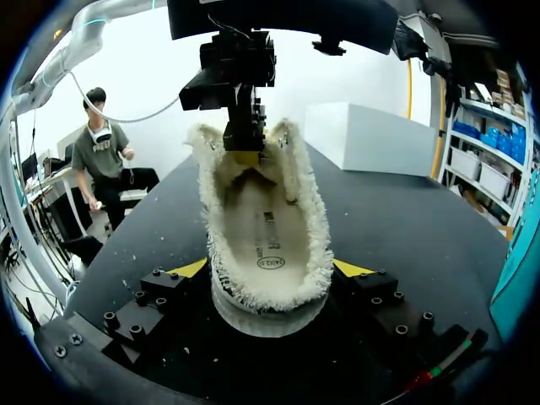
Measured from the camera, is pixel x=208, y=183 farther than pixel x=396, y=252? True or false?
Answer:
False.
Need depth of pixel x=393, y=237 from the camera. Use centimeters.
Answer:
Roughly 15.6cm.
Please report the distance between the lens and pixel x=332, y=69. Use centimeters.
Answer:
Roughly 119.8cm.
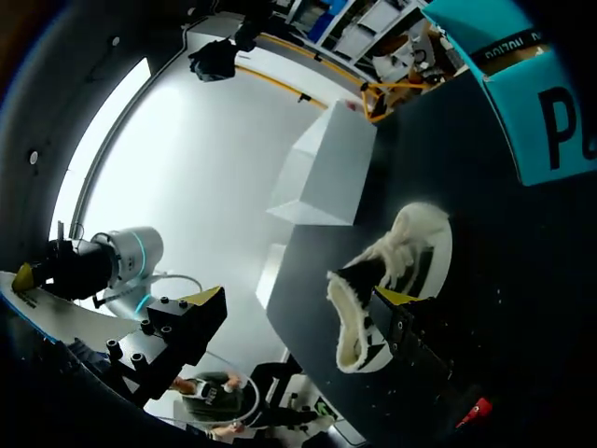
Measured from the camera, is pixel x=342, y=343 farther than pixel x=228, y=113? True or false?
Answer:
False.
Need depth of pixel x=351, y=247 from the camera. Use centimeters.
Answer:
Roughly 41.4cm.
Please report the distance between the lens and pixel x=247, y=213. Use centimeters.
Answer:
Roughly 156.7cm.
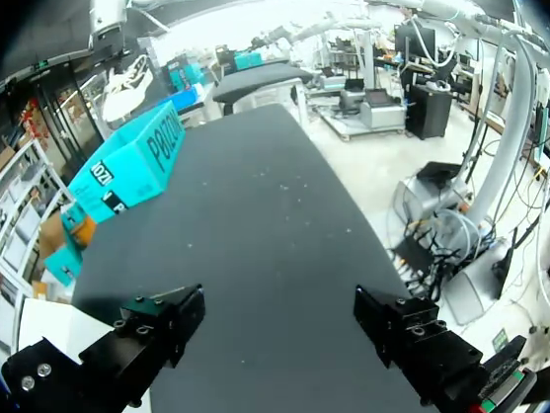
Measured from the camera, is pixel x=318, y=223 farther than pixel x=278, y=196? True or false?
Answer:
False.
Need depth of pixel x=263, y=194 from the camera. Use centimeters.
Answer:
Roughly 38.9cm.
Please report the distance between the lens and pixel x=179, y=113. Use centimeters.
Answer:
Roughly 129.2cm.
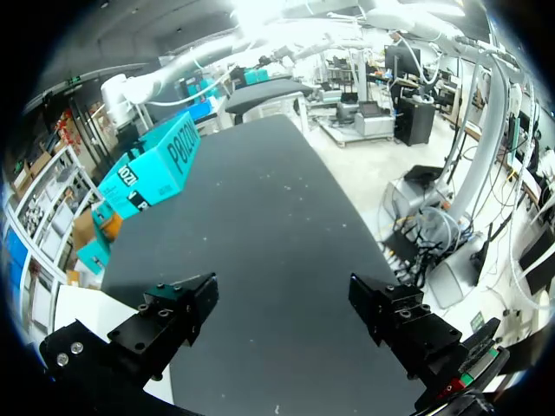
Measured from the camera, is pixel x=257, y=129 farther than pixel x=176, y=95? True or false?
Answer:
False.
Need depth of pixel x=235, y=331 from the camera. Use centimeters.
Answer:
Roughly 21.2cm.
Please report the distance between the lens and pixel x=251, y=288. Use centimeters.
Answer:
Roughly 25.6cm.
